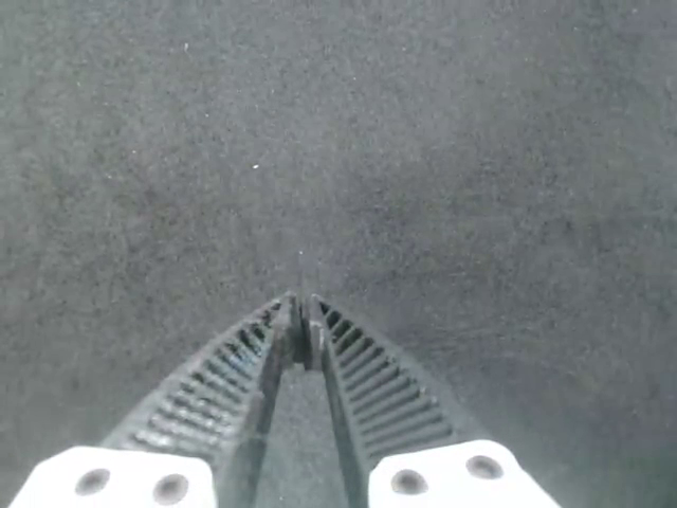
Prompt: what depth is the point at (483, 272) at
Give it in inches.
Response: 6.0 inches

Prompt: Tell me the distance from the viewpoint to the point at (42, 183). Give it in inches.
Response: 6.4 inches

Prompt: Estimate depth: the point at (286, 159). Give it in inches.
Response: 6.2 inches

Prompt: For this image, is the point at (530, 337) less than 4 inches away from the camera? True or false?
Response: false

